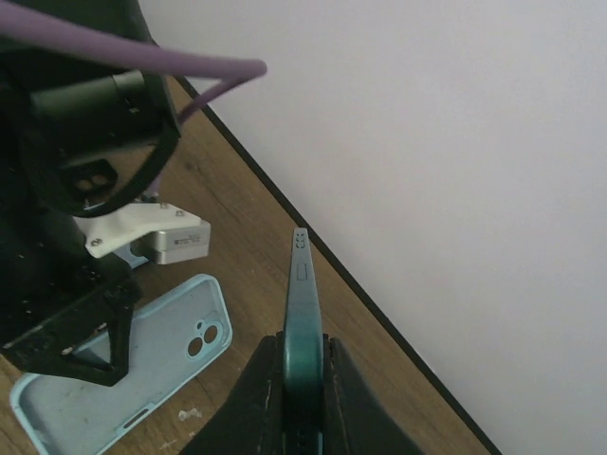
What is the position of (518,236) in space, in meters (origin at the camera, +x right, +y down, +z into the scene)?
(0.253, 0.011, 0.429)

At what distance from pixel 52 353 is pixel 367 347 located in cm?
39.2

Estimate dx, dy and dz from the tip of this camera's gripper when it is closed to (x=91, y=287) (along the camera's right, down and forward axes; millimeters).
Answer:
(-109, -4, 92)

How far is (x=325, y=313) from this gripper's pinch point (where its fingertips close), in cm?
40.7

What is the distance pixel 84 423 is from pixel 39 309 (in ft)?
0.417

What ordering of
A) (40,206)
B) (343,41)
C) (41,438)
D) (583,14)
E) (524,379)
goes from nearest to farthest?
(40,206)
(41,438)
(583,14)
(343,41)
(524,379)

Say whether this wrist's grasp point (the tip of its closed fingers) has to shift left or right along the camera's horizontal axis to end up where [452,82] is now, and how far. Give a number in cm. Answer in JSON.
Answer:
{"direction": "right", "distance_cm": 16.4}

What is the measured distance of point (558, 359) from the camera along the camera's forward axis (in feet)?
1.515

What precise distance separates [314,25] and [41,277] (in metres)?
0.420

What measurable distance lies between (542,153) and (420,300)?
25.3 cm

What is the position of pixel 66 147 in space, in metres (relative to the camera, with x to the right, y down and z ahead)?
(-0.100, -0.034, 0.156)

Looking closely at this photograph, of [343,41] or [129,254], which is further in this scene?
[343,41]

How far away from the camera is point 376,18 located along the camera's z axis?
0.418 metres

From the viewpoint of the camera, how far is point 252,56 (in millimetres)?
527

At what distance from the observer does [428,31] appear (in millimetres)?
395

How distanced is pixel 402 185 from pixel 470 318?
0.207 m

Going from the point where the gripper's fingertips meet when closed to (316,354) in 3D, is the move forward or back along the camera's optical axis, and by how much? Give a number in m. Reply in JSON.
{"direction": "back", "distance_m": 0.019}

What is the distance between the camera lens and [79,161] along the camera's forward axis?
166 mm

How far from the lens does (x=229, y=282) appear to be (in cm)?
43.5

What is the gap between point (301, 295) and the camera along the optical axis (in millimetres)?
95

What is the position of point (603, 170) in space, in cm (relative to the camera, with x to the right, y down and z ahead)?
(29.7, -5.6, 36.0)

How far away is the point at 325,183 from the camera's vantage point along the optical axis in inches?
21.54

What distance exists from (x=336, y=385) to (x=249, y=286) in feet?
1.277

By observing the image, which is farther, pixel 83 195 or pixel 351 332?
pixel 351 332

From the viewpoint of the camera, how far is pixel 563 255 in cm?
41.1

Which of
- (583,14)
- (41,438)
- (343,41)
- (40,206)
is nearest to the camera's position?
(40,206)

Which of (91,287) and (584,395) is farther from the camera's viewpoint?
(584,395)
